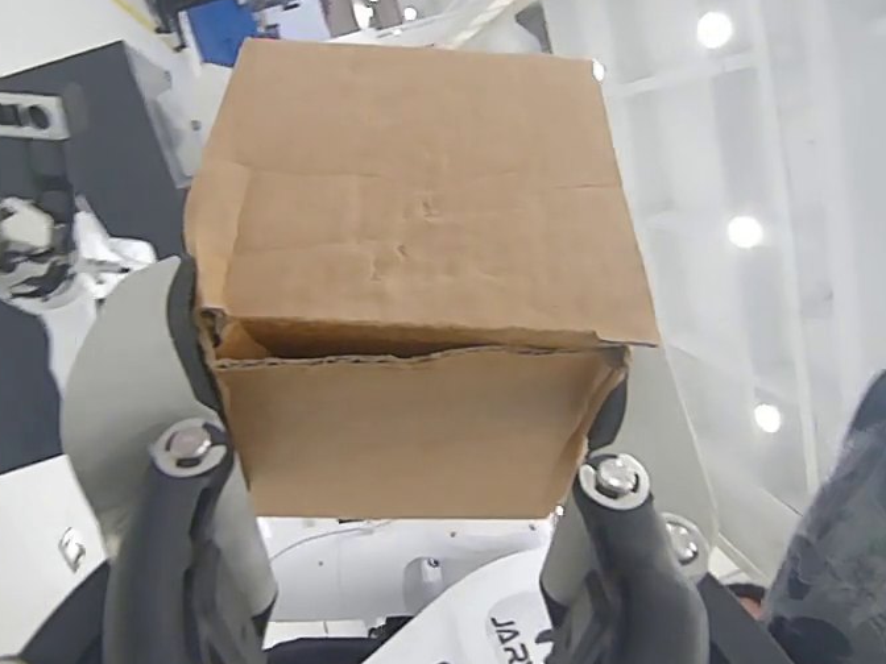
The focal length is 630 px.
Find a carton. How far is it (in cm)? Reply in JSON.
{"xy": [426, 299], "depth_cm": 9.7}
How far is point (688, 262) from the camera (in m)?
7.711
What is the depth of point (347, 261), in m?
0.100
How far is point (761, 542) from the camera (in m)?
7.325
